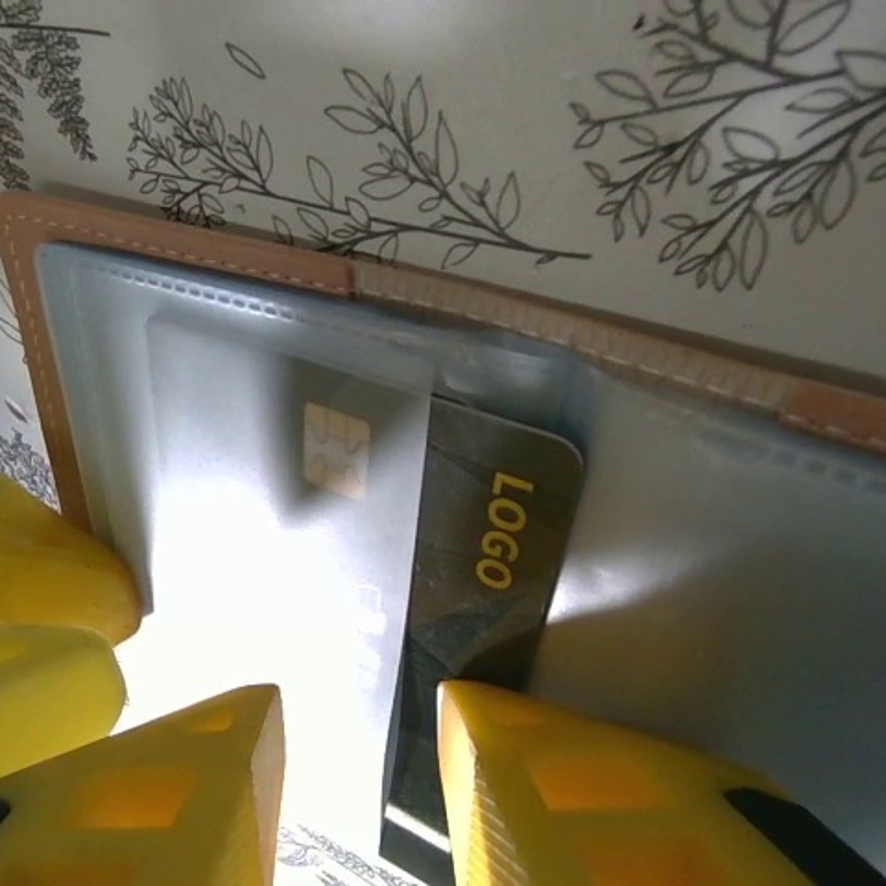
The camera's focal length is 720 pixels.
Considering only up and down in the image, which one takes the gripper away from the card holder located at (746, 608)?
down

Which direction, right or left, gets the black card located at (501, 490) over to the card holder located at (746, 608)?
right

